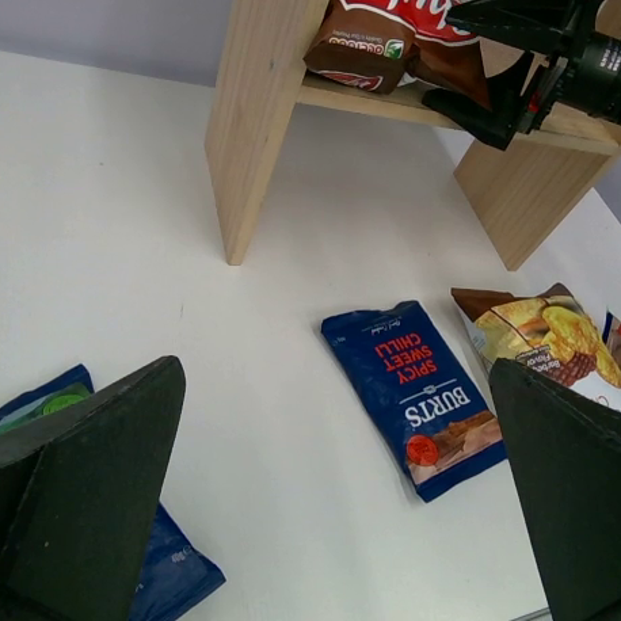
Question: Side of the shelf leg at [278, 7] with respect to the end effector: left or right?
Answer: left

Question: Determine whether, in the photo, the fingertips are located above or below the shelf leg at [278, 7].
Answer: below

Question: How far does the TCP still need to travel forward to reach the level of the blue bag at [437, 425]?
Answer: 5.9 in

